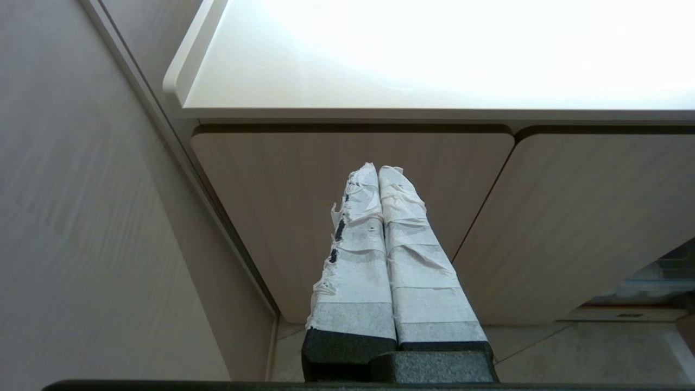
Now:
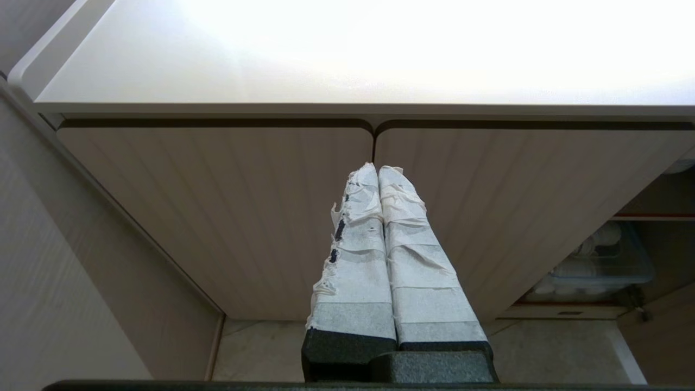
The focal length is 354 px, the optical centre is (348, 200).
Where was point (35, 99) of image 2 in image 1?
[183, 104]
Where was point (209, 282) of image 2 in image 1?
[280, 286]
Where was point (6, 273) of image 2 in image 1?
[143, 281]
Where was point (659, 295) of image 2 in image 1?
out of view
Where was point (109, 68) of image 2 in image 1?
[246, 72]
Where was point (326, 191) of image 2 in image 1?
[441, 196]
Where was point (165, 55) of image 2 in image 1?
[298, 59]
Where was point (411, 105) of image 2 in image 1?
[564, 111]
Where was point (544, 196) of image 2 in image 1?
[658, 200]
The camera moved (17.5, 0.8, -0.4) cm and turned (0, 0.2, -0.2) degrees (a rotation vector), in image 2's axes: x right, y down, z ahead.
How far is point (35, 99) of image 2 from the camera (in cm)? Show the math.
Match in image 1: (183, 104)
Lens distortion: small
Corrected for the turn = (183, 104) rotated by (0, -0.2, 0.2) degrees = (182, 103)
Disparity in x = 182 − 35 = 147 px
Pixels from centre = 182 − 348 = -166 px
Depth = (focal length × move right − pixels from centre × move ahead) / disparity = (354 × 17.5 − (-166) × (-0.4)) / 147 = (6195 − 66.4) / 147 = 6128.6 / 147 = 41.7 cm
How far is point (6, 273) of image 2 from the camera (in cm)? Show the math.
Match in image 1: (143, 281)
Lens distortion: small
Corrected for the turn = (143, 281) rotated by (0, -0.2, 0.2) degrees = (141, 280)
Disparity in x = 141 − 6 = 135 px
Pixels from centre = 141 − 348 = -207 px
Depth = (focal length × move right − pixels from centre × move ahead) / disparity = (354 × 17.5 − (-207) × (-0.4)) / 135 = (6195 − 82.8) / 135 = 6112.2 / 135 = 45.3 cm
